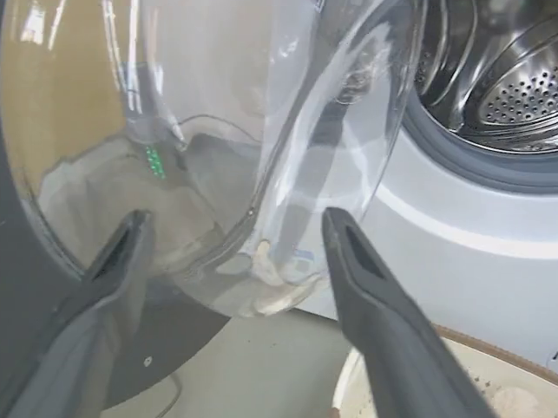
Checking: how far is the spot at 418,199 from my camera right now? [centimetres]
57 cm
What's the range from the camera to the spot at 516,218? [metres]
0.54 m
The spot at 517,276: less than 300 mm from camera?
no
